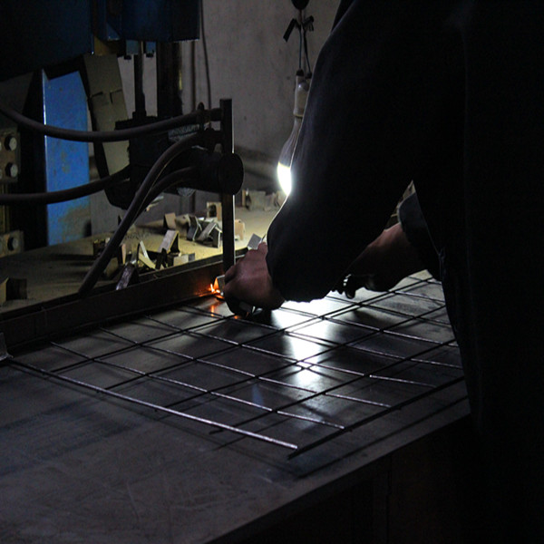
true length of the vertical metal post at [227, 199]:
0.34 metres
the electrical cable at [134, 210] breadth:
0.02 metres
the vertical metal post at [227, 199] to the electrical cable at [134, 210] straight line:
0.23 metres
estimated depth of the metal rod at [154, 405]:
2.13 metres
